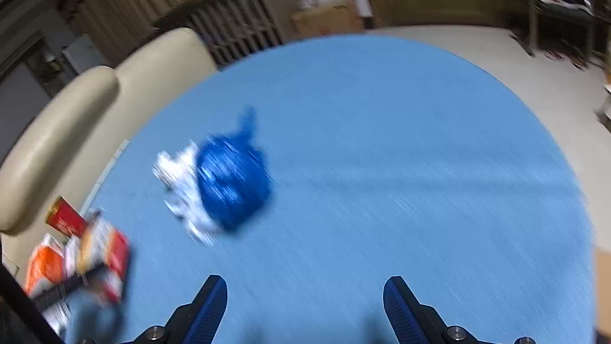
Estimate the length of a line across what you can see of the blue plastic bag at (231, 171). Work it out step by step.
True span ≈ 6.2 cm
Endpoints: (197, 180), (264, 164)
Apparent span = √((264 − 197)² + (180 − 164)²) = 69 px
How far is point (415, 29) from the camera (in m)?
1.77
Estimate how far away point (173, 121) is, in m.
0.52
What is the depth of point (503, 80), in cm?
107.6
